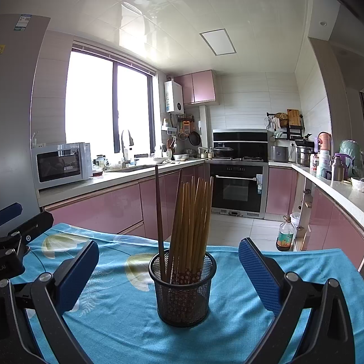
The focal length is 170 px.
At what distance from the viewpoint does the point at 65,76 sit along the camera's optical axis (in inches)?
41.96

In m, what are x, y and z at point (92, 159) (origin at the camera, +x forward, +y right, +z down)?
(1.596, -0.909, -0.252)

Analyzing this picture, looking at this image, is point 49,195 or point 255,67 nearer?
point 49,195

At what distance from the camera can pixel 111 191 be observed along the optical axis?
1014 mm

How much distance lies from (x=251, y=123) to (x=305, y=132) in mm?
922

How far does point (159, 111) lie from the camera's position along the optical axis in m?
2.429

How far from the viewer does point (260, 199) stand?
2.194 metres

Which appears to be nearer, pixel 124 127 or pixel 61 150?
pixel 61 150

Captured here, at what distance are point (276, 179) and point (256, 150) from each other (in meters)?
0.630

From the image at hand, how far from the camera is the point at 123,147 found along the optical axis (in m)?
1.737

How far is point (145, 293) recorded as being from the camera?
10.20 inches

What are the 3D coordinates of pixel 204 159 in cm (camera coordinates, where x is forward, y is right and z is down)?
(248.0, 32.1, -32.8)

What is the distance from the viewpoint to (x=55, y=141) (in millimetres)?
1113

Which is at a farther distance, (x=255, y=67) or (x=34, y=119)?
(x=255, y=67)

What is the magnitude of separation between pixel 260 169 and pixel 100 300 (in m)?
2.266

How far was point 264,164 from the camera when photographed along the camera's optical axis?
6.834ft

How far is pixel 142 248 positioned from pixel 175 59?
8.360ft
